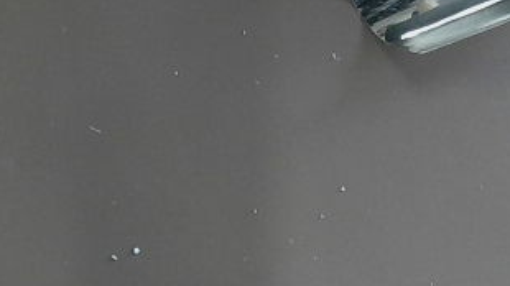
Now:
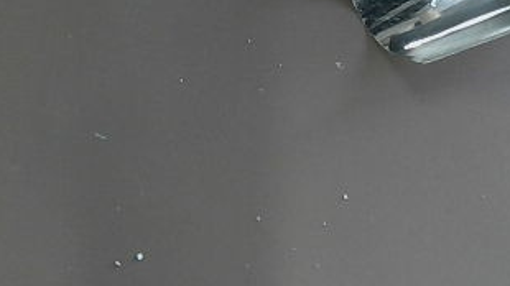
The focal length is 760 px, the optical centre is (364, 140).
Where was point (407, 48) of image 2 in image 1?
[403, 38]
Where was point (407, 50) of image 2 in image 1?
[403, 40]
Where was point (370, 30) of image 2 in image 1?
[366, 20]
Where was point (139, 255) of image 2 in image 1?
[135, 249]
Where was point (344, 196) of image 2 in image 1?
[342, 188]
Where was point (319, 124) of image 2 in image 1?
[316, 115]
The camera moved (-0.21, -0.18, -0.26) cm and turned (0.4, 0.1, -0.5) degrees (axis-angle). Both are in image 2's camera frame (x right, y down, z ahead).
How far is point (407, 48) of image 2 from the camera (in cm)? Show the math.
Match in image 1: (403, 38)
Lens distortion: small
Corrected for the turn = (403, 38) rotated by (-0.4, -0.1, 0.5) degrees = (402, 44)
Shift in x = 402 - 407 = -5 px, too small to triangulate
Depth by eye ~ 35.0 cm
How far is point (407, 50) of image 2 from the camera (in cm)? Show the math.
Match in image 1: (403, 40)
Lens distortion: small
Corrected for the turn = (403, 40) rotated by (-0.4, -0.1, 0.5) degrees = (402, 46)
Shift in x = 402 - 407 = -5 px, too small to triangulate
Depth by eye ~ 35.0 cm
